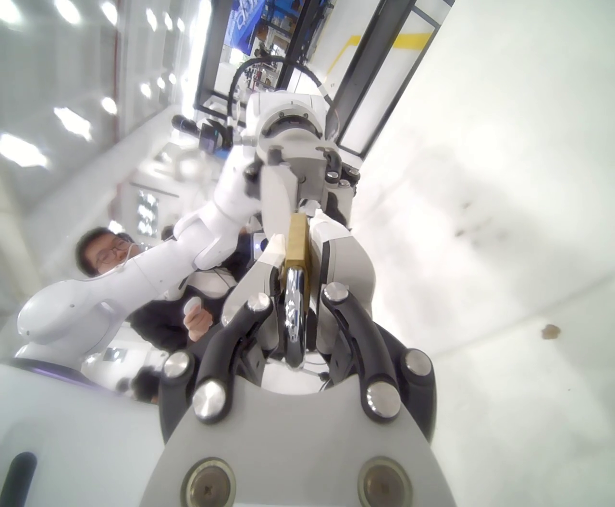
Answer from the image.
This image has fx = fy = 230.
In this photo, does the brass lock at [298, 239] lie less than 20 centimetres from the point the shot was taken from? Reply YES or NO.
YES
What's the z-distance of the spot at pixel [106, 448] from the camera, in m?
0.244 metres
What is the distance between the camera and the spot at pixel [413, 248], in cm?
32.4 centimetres
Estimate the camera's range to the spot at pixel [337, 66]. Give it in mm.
2953 millimetres
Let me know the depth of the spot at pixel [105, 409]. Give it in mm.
278 millimetres
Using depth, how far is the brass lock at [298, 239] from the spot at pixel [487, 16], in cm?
43.1 centimetres
